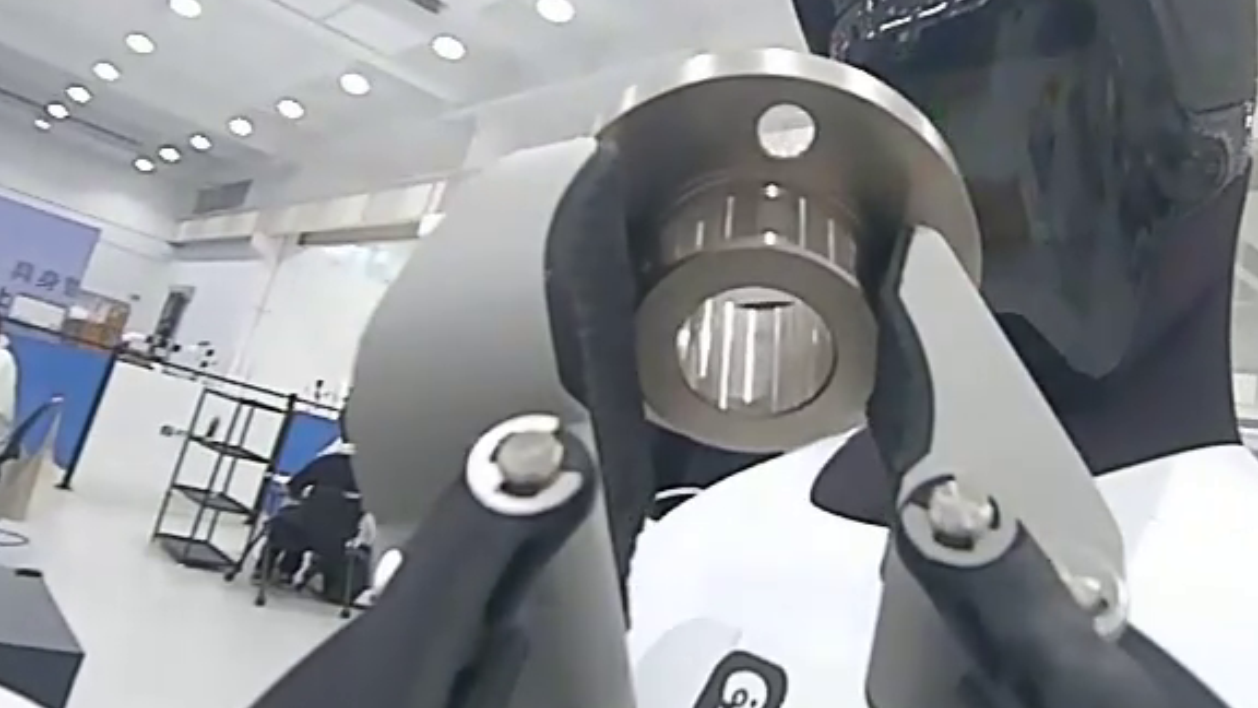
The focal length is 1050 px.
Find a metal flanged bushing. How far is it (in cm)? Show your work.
Location: (772, 175)
Edges: (769, 51), (828, 436)
Span in pixels = sqrt((828 - 769)^2 + (436 - 51)^2) = 389 px
True span ≈ 5.0 cm
Distance = focal length * true span / span in pixels = 1050 * 5.0 / 389 = 13.5 cm
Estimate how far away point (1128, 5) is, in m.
0.35
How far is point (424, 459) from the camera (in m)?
0.09
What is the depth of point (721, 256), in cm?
11.9
